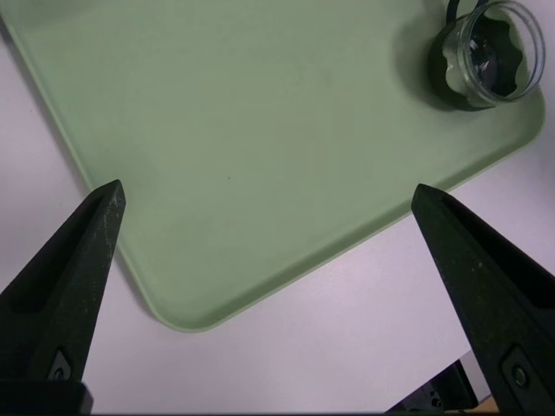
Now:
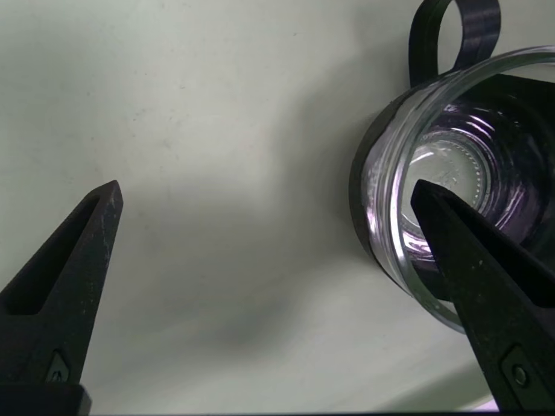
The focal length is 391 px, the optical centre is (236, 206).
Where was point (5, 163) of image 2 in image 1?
[264, 49]
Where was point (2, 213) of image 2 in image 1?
[261, 74]
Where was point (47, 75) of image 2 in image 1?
[287, 10]
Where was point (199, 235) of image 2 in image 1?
[351, 95]
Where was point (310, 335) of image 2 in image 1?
[397, 149]
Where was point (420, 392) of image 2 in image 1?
[442, 182]
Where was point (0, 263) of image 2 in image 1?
[258, 100]
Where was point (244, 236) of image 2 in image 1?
[369, 98]
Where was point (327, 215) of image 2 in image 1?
[403, 92]
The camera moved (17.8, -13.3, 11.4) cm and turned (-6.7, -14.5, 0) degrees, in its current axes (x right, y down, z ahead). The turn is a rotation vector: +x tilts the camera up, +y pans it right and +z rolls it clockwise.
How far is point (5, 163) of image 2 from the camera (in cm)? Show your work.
In image 1: (264, 49)
Lens distortion: small
Corrected for the turn = (264, 49) rotated by (6.7, 14.5, 0) degrees = (373, -18)
Parallax in x = 373 − 5 = 368 px
Pixels from centre = 373 − 236 = 137 px
Depth = (focal length × move right − pixels from centre × move ahead) / parallax = (391 × 17.8 − 137 × 11.4) / 368 = (6959.8 − 1561.8) / 368 = 5398 / 368 = 14.7 cm
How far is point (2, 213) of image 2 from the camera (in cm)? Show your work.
In image 1: (261, 74)
Lens distortion: small
Corrected for the turn = (261, 74) rotated by (6.7, 14.5, 0) degrees = (368, 12)
Parallax in x = 368 − 2 = 366 px
Pixels from centre = 368 − 236 = 132 px
Depth = (focal length × move right − pixels from centre × move ahead) / parallax = (391 × 17.8 − 132 × 11.4) / 366 = (6959.8 − 1504.8) / 366 = 5455 / 366 = 14.9 cm
